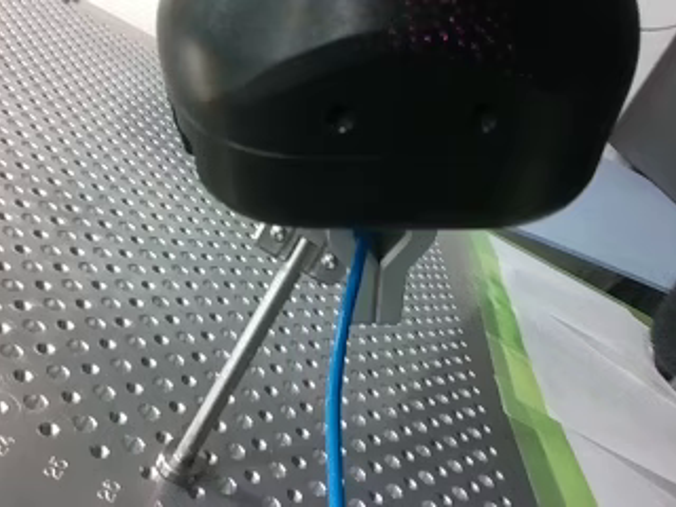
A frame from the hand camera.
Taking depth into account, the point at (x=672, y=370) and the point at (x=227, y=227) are 61.1 cm apart.
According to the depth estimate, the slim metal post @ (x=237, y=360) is 22.8 cm from the camera.
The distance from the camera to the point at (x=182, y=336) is 32.5 cm.
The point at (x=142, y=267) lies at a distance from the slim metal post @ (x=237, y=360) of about 15.2 cm.
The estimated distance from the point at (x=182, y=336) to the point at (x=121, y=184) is 15.1 cm.
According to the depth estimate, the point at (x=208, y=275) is 38.6 cm from the camera.
